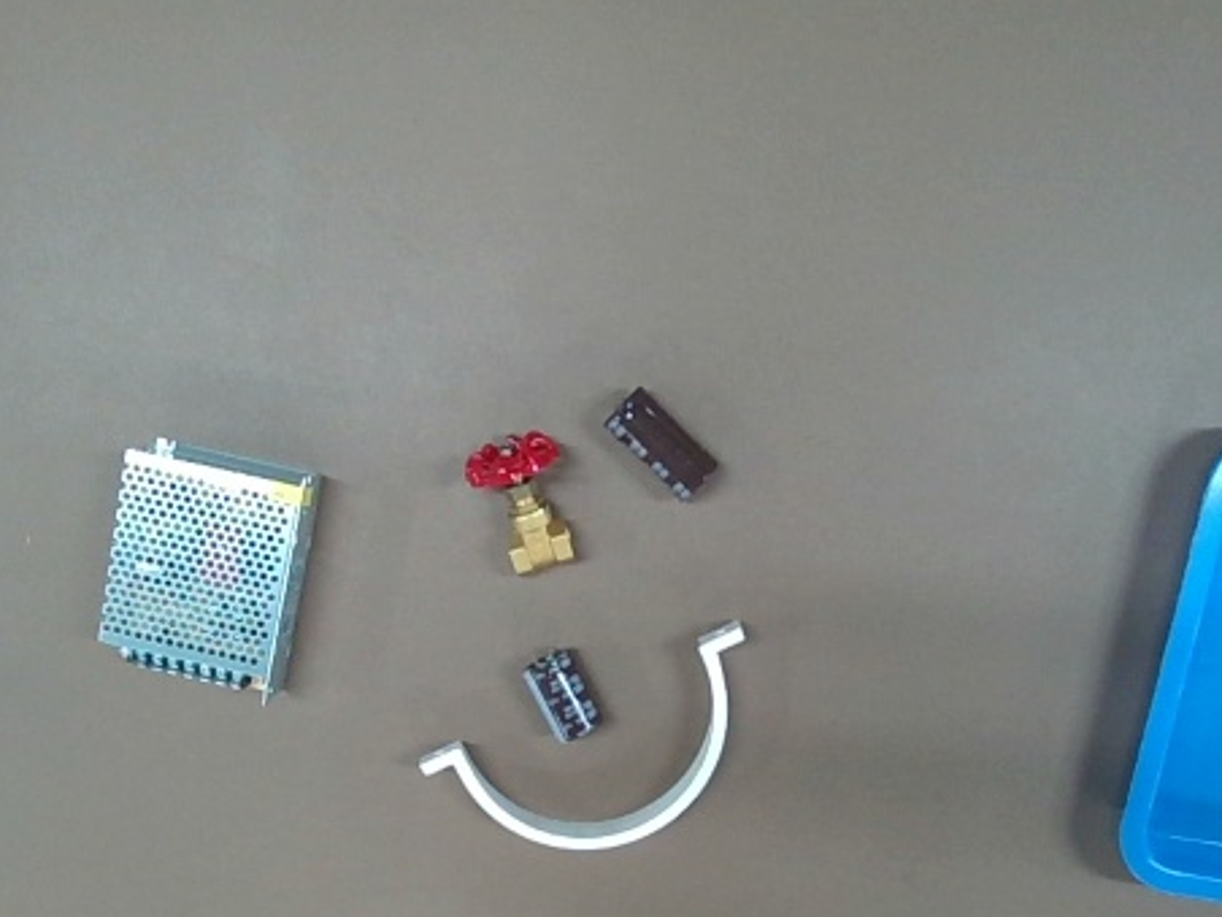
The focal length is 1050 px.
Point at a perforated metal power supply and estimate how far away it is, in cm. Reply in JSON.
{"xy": [214, 528], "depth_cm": 57.1}
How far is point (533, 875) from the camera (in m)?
0.631
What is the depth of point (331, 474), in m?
0.598
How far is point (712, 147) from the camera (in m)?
0.563
